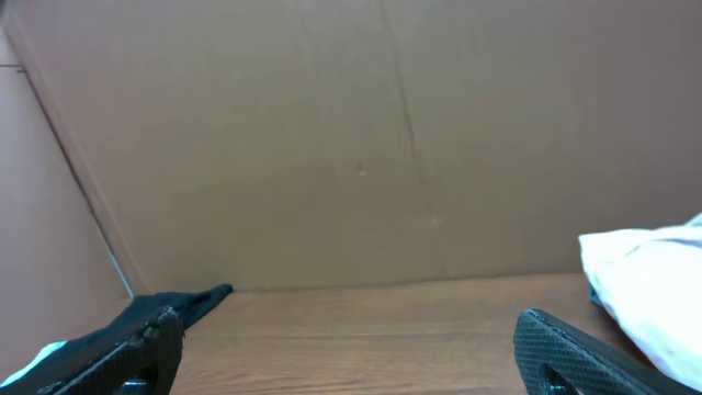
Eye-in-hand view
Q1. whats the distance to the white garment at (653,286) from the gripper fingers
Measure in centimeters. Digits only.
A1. 41.3

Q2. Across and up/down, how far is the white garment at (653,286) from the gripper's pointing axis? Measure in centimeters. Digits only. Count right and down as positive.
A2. [31.0, 16.2]

